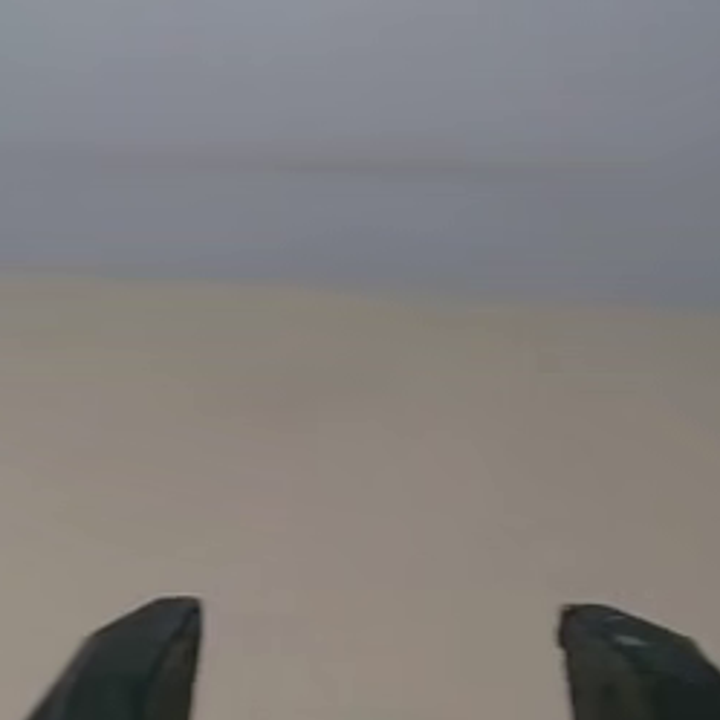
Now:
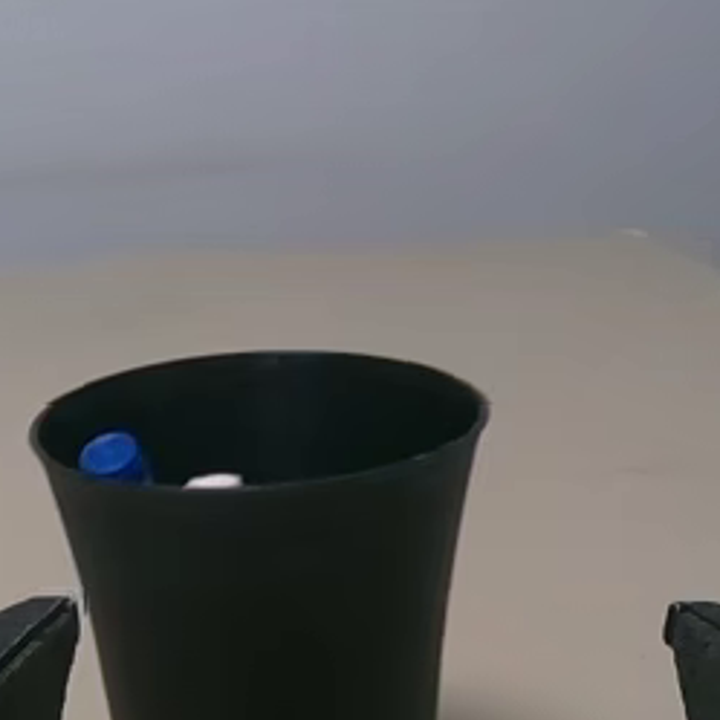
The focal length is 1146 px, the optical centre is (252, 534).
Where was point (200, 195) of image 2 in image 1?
[414, 199]
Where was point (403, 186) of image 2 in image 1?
[636, 212]
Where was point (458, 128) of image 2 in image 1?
[708, 156]
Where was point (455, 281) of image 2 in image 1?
[668, 379]
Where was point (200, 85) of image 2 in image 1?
[431, 83]
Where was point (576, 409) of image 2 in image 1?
out of view
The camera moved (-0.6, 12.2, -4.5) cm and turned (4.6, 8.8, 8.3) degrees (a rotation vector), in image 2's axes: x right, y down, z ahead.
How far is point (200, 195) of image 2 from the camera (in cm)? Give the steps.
In image 1: (414, 199)
Lens distortion: small
With the camera's turn undone = (414, 199) rotated by (-4.6, -8.8, -8.3) degrees = (194, 292)
Parallax in y = 292 - 195 = 97 px
Pixels from centre = 292 - 534 = -242 px
Depth = (focal length × move down - pixels from centre × move ahead) / parallax = (1146 × 12.2 - (-242) × (-4.5)) / 97 = (13981.2 - 1089) / 97 = 12892.2 / 97 = 132.9 cm
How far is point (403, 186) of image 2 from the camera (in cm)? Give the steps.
In image 1: (636, 212)
Lens distortion: small
With the camera's turn undone = (636, 212) rotated by (-4.6, -8.8, -8.3) degrees = (403, 282)
Parallax in y = 282 - 186 = 96 px
Pixels from centre = 282 - 534 = -252 px
Depth = (focal length × move down - pixels from centre × move ahead) / parallax = (1146 × 12.2 - (-252) × (-4.5)) / 96 = (13981.2 - 1134) / 96 = 12847.2 / 96 = 133.8 cm
